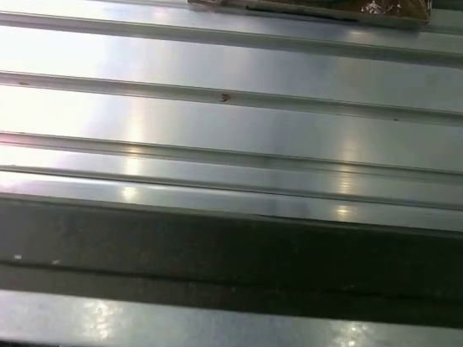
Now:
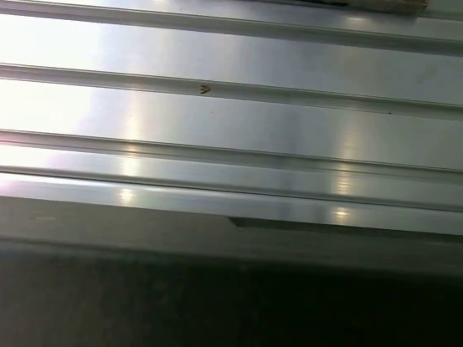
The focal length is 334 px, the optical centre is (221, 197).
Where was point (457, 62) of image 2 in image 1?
[457, 72]
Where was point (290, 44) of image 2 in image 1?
[303, 56]
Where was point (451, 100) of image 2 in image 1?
[451, 108]
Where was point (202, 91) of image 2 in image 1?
[222, 99]
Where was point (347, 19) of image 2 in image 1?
[356, 33]
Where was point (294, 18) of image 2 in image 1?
[307, 33]
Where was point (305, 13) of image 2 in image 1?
[317, 28]
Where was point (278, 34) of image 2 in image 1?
[293, 47]
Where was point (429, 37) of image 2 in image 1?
[431, 50]
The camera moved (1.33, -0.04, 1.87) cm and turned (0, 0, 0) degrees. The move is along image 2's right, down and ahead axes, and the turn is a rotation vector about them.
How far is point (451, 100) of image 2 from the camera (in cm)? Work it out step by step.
Match in image 1: (451, 108)
Lens distortion: small
Corrected for the turn = (451, 108) rotated by (0, 0, 0) degrees = (451, 108)
Shift in y = 108 - 100 = 8 px, too small to triangulate
Depth ≈ 20.8 cm
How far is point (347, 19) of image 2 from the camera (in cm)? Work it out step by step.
Match in image 1: (356, 33)
Lens distortion: small
Corrected for the turn = (356, 33) rotated by (0, 0, 0) degrees = (356, 33)
Shift in y = 33 - 19 = 14 px
Pixels from centre = 33 - 197 = -164 px
Depth = (focal length * move down - pixels from centre * move ahead) / shift = (334 * (-0.04) - (-164) * 1.87) / 14 = (-13.36 - (-306.68)) / 14 = 293.32 / 14 = 21.0 cm
